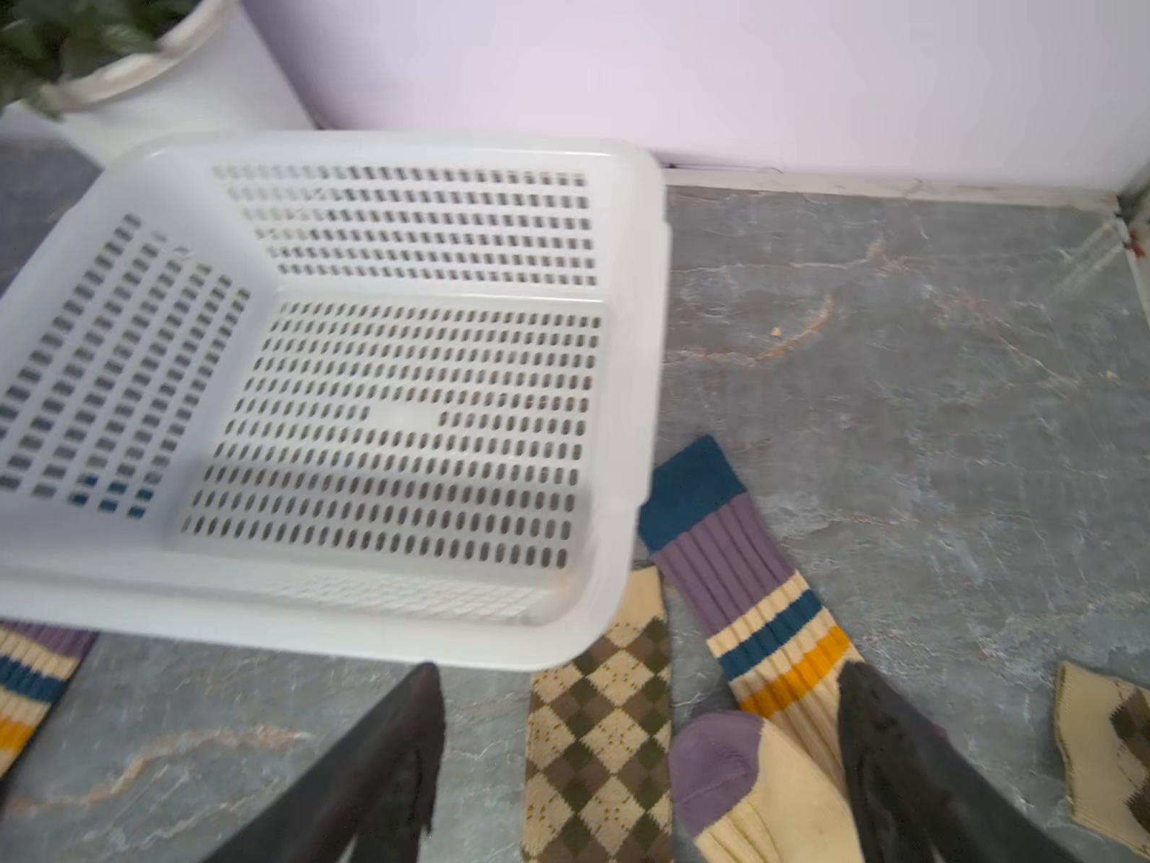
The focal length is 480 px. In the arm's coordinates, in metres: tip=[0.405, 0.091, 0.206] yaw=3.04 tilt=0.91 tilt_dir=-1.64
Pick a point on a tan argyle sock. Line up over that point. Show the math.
Tan argyle sock: pixel (598, 804)
Spot straight below the gripper: (655, 679)
Offset right in the picture ≈ -0.029 m
Offset up in the picture ≈ -0.051 m
Picture right, in the arm's axes = (cos(yaw), sin(yaw)) = (cos(3.04), sin(3.04)) = (-0.995, 0.101)
Picture up, in the arm's axes = (-sin(yaw), cos(yaw)) = (-0.101, -0.995)
Move = offset right * picture right + offset up * picture up = -0.029 * (-0.995, 0.101) + (-0.051) * (-0.101, -0.995) = (0.034, 0.048) m
Target = tip + move = (0.405, 0.091) + (0.034, 0.048) = (0.439, 0.139) m
Distance to move = sqrt(0.034^2 + 0.048^2) = 0.059 m
Lined up before moving (within 0.02 m)? 0.059 >= 0.02, so no
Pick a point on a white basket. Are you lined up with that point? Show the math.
White basket: pixel (300, 390)
Spot straight below the gripper: (655, 679)
Offset right in the picture ≈ -0.257 m
Offset up in the picture ≈ 0.174 m
Picture right, in the arm's axes = (cos(yaw), sin(yaw)) = (cos(3.04), sin(3.04)) = (-0.995, 0.101)
Picture up, in the arm's axes = (-sin(yaw), cos(yaw)) = (-0.101, -0.995)
Move = offset right * picture right + offset up * picture up = -0.257 * (-0.995, 0.101) + 0.174 * (-0.101, -0.995) = (0.238, -0.199) m
Target = tip + move = (0.405, 0.091) + (0.238, -0.199) = (0.643, -0.108) m
Distance to move = sqrt(0.238^2 + (-0.199)^2) = 0.310 m
Lined up (within 0.02 m)? 0.310 >= 0.02, so no
